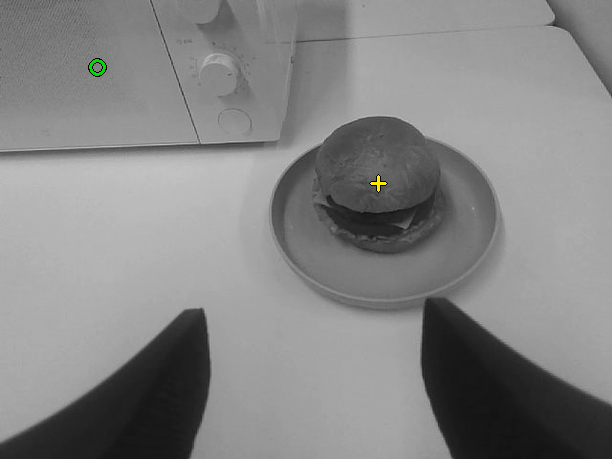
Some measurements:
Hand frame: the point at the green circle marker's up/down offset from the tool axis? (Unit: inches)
up 0.6 in
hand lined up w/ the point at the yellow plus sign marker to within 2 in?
no
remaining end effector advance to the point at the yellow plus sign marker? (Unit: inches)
around 10.4 in
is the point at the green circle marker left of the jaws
yes
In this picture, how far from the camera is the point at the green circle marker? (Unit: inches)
around 17.9 in
